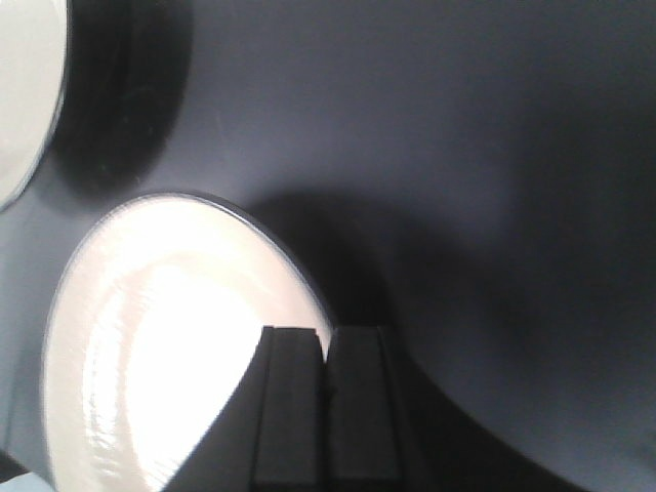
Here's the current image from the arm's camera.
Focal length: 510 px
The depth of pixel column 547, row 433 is 19.4 cm.
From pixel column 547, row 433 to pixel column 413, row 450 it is 14.9 cm.
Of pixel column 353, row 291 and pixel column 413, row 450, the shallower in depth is pixel column 413, row 450.
